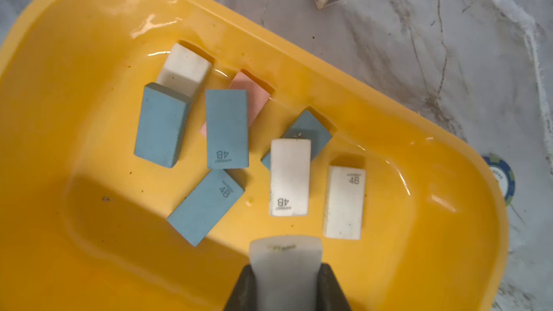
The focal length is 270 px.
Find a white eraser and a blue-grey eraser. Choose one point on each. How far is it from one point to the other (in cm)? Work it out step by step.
White eraser: pixel (291, 151), depth ≈ 15.3 cm
Blue-grey eraser: pixel (218, 192), depth ≈ 16.4 cm
Gap across the image ≈ 5.1 cm
Depth gap = 16.4 - 15.3 = 1.1 cm
Distance = sqrt(gap across the image^2 + depth gap^2) = sqrt(5.1^2 + 1.1^2) = 5.2 cm
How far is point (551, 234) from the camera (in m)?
0.207
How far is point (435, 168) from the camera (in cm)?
15.6
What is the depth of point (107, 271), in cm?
16.0
